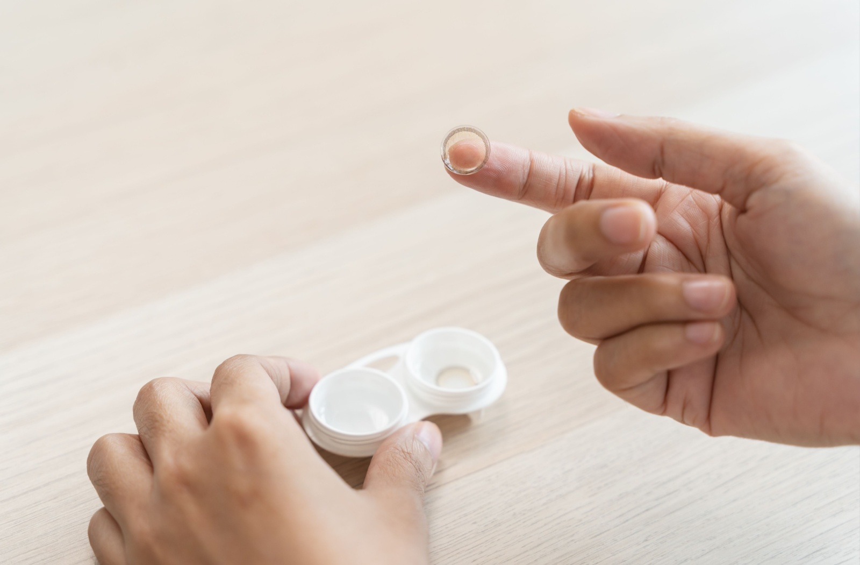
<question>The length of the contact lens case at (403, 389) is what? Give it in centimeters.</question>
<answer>5.9</answer>
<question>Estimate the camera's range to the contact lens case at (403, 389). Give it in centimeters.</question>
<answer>28.1</answer>
